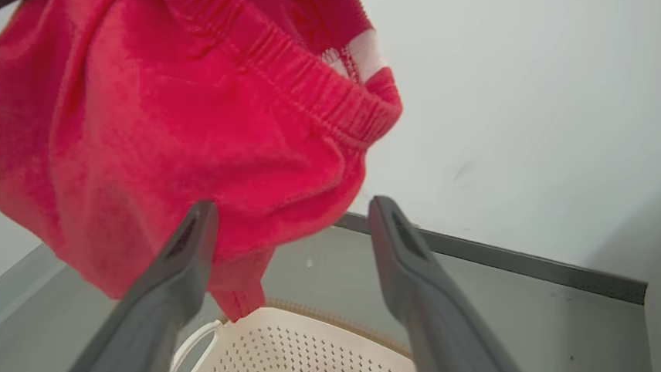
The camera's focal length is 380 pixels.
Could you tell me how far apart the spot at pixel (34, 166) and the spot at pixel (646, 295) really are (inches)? The actual distance between the spot at pixel (34, 166) and the spot at pixel (646, 295) is close to 29.0 in.
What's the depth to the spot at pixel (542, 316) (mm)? The spot at pixel (542, 316) has a depth from the camera of 622 mm.
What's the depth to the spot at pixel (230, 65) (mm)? In this image, the depth of the spot at pixel (230, 65) is roughly 115 mm.
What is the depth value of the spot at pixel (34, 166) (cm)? From where the picture was taken, the spot at pixel (34, 166) is about 12.1 cm away.
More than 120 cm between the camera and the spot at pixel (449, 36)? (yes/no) No.
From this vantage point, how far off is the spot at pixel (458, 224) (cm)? The depth of the spot at pixel (458, 224) is 66.1 cm.
